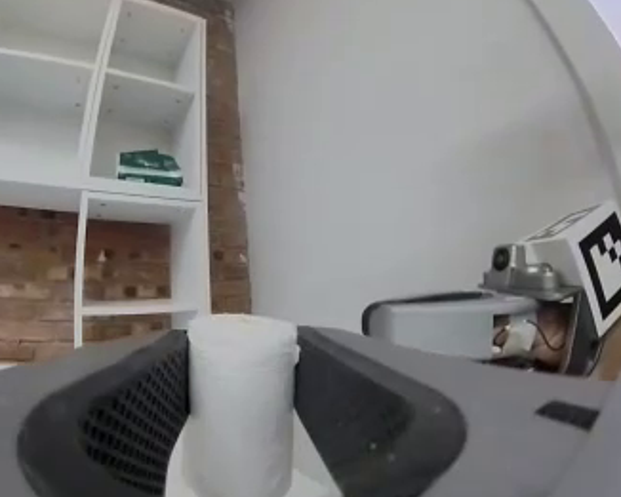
How far from the camera would you say the surface at x=94, y=208 is? -> Around 22.6 in.
Work out how far the surface at x=231, y=282 is from the camera's viewpoint. -> Around 42.0 in.
Where in the image do you see the cylinder, and how far from the camera (in inches)? If something is missing from the image, reply "N/A". -> x=240, y=412, 4.2 in
